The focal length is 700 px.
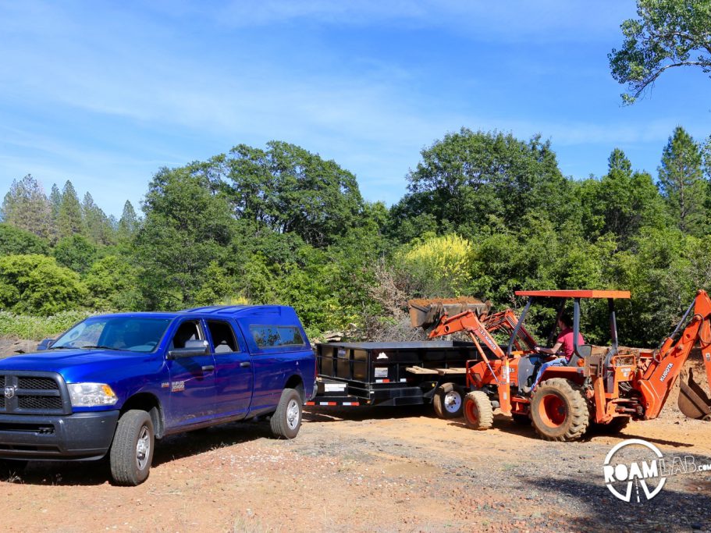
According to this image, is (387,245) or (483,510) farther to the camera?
(387,245)

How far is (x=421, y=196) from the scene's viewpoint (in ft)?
162

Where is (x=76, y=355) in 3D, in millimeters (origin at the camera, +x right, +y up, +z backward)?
(-3241, -1032, -8086)

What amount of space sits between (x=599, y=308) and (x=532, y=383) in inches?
452

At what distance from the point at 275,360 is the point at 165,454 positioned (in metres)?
2.20

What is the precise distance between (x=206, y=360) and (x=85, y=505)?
2.72 m

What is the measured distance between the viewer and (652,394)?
11492 millimetres

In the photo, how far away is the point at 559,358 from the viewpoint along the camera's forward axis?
41.3 ft

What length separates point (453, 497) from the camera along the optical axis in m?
7.72

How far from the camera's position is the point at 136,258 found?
4741 centimetres

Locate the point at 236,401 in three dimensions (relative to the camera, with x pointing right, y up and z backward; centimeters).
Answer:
(-168, -190, -986)

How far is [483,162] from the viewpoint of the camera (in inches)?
1854

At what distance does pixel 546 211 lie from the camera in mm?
44434

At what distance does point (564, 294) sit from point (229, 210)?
40.4 meters

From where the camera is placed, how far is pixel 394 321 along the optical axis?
24371 mm

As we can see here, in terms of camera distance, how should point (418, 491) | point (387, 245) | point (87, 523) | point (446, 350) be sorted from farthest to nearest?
1. point (387, 245)
2. point (446, 350)
3. point (418, 491)
4. point (87, 523)

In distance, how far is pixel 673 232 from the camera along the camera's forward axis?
34.1 metres

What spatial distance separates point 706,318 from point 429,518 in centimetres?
678

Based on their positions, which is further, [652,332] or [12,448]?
[652,332]

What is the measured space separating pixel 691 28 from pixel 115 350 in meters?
23.7

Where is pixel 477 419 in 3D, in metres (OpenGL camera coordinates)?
(2.28, -2.86, -13.17)

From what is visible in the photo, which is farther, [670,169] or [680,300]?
[670,169]

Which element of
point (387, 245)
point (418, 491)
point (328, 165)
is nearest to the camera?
point (418, 491)
